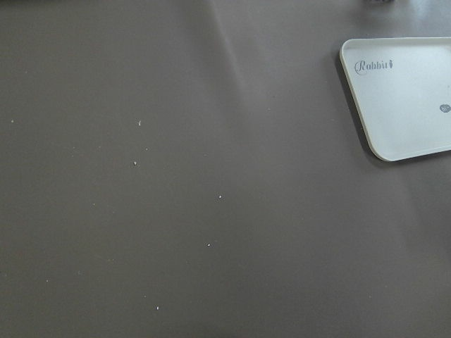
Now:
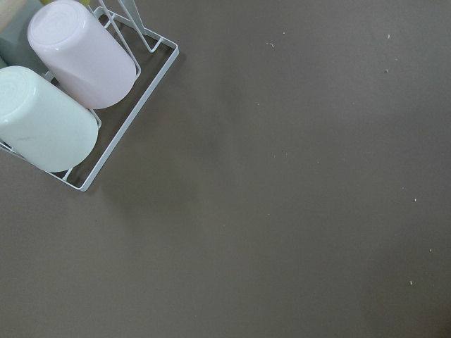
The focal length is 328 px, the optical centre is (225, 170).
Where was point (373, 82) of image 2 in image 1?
[118, 177]
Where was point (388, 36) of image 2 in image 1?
[139, 122]
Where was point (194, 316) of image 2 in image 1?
out of view
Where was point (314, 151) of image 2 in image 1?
[42, 267]
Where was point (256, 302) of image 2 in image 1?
out of view
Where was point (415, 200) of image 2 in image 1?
[156, 308]
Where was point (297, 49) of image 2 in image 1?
[28, 141]
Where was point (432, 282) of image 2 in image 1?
out of view
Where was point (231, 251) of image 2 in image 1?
out of view
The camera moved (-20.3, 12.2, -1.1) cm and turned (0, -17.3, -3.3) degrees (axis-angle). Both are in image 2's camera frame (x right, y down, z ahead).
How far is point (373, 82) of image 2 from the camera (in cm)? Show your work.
In image 1: (118, 177)
Lens distortion: small
Corrected for the turn = (118, 177) rotated by (0, 17.3, 3.3) degrees = (220, 174)
Disparity in x = 220 - 373 = -153 px
Pixels from centre = 220 - 225 = -5 px
Depth = (focal length * move right - pixels from centre * move ahead) / disparity = (328 * (-20.3) - (-5) * (-1.1)) / (-153) = (-6658.4 - 5.5) / (-153) = -6663.9 / (-153) = 43.6 cm
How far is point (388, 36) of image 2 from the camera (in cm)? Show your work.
In image 1: (139, 122)
Lens distortion: small
Corrected for the turn = (139, 122) rotated by (0, 17.3, 3.3) degrees = (243, 122)
Disparity in x = 243 - 388 = -145 px
Pixels from centre = 243 - 225 = 18 px
Depth = (focal length * move right - pixels from centre * move ahead) / disparity = (328 * (-20.3) - 18 * (-1.1)) / (-145) = (-6658.4 - (-19.8)) / (-145) = -6638.6 / (-145) = 45.8 cm
